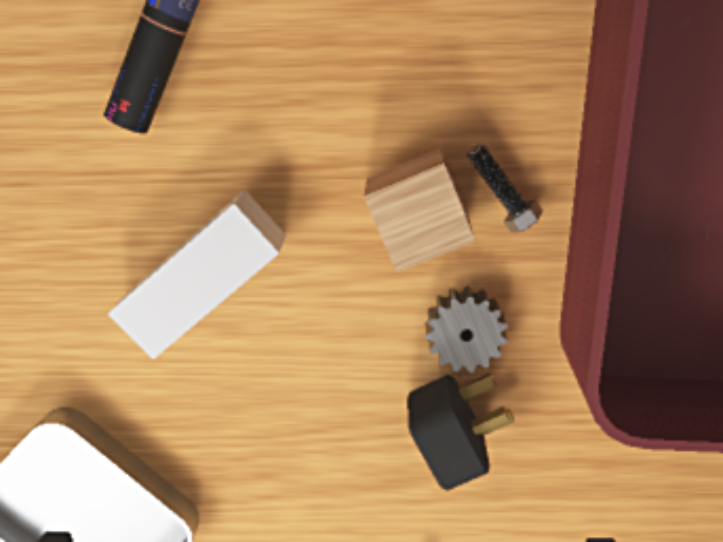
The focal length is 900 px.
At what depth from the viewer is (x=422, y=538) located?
48.8cm

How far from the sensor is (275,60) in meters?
0.41

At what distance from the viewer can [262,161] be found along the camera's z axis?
1.406 ft

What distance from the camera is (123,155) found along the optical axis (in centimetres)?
43.0

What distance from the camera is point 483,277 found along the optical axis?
17.39 inches

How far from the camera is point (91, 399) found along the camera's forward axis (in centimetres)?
47.0
